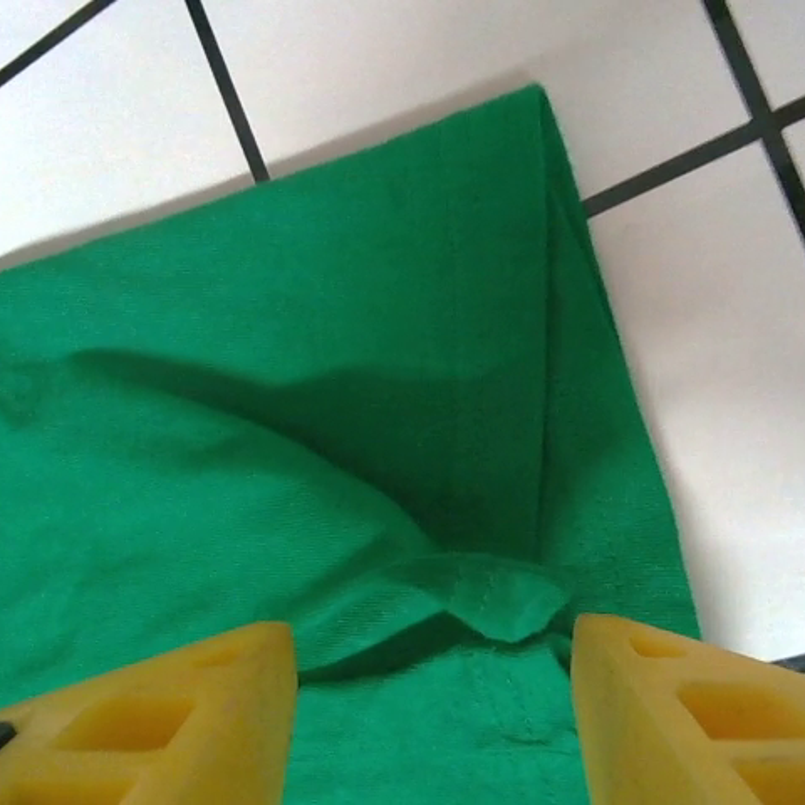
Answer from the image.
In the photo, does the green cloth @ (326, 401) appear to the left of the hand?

yes

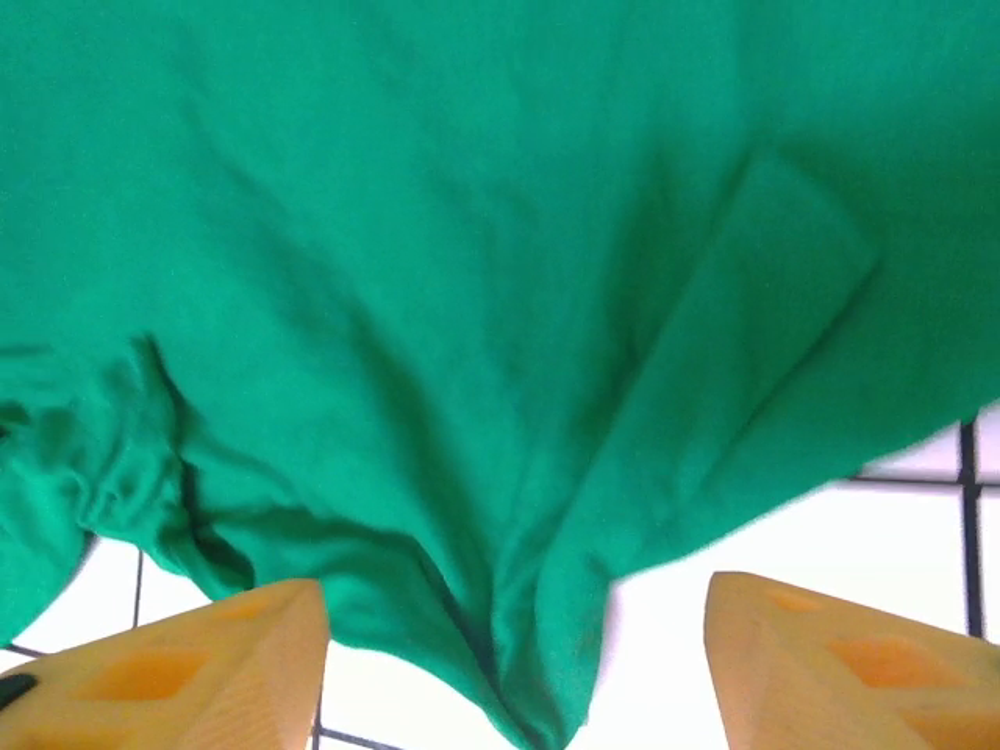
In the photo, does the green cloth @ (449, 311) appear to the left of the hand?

yes

